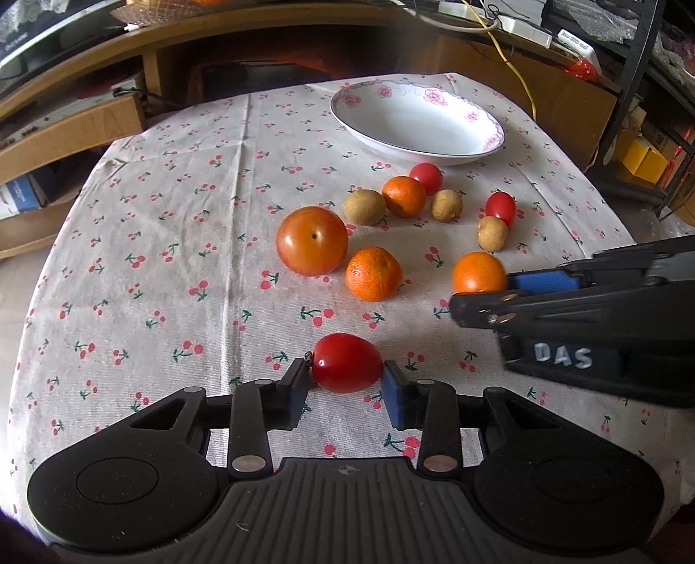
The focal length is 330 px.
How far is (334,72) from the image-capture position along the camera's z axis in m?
0.39

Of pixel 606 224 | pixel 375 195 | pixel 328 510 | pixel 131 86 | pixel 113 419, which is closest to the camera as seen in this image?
pixel 328 510

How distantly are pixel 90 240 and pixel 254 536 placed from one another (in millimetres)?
272

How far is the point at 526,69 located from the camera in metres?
0.37

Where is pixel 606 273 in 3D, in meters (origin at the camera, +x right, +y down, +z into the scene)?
(0.124, -0.009, 0.118)

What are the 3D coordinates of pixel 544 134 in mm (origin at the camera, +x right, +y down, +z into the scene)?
(271, -216, 343)

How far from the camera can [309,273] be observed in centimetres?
18.6

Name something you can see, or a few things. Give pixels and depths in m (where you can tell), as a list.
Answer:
- red cherry tomato (346, 362): 0.137 m
- big orange-red persimmon (312, 241): 0.175 m
- dark rack (629, 65)
- yellow cable (519, 77)

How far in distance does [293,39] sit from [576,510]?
0.58 meters

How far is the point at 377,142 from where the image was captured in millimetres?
243

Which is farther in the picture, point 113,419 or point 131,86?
point 131,86

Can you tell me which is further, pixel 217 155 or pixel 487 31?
pixel 487 31

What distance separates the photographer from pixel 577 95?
1.320 ft

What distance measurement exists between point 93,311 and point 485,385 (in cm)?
25.4

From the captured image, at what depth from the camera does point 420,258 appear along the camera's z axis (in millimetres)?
215

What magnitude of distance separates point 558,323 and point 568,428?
34 millimetres

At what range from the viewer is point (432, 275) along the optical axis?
0.681 ft

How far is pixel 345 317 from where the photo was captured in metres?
0.19
